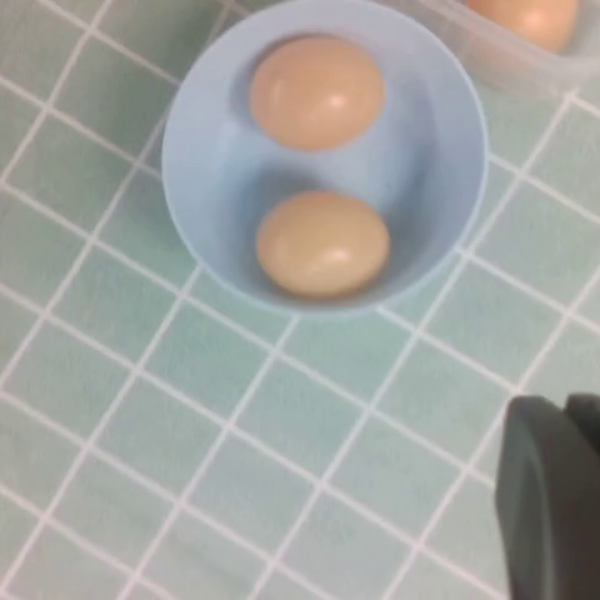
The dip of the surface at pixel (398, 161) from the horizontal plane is 7 degrees.
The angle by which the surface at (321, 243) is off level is 6 degrees.
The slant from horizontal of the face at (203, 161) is 70 degrees.
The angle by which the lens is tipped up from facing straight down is 2 degrees.
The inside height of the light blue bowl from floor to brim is 1.7 inches.
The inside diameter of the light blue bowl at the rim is 4.5 inches.
